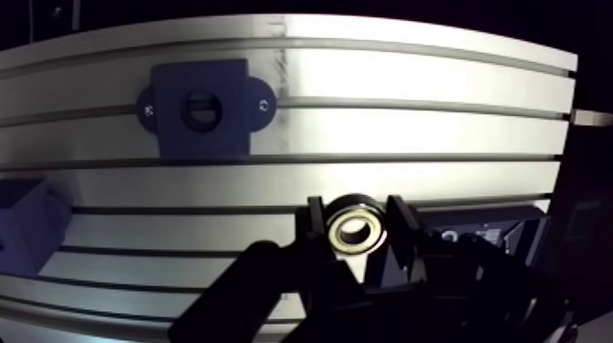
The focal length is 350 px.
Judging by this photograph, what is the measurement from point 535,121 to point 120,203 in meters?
0.437

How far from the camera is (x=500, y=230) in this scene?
34.8 cm

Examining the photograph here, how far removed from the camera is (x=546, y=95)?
0.974 feet

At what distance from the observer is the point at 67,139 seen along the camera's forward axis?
0.284 metres

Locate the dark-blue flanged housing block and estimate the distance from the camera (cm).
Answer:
(201, 108), 27.4 cm

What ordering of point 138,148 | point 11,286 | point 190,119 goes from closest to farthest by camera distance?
point 190,119 → point 138,148 → point 11,286

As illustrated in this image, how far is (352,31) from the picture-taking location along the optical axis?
0.878 feet

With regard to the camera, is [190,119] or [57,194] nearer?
[190,119]

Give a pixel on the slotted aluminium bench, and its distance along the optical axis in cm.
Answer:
(438, 132), 30.6 cm

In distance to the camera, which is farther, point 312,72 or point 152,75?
point 312,72

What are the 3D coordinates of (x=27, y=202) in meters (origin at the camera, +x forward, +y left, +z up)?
(0.260, 0.251, -0.026)

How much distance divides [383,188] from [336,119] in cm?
8.3

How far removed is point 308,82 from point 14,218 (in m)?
0.290

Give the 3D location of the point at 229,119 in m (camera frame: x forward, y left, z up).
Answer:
(0.265, 0.049, 0.043)

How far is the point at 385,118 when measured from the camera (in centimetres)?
29.8

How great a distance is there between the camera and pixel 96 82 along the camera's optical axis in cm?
26.7

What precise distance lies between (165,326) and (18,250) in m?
0.204

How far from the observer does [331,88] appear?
28.5cm

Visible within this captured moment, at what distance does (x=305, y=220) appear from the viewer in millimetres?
158
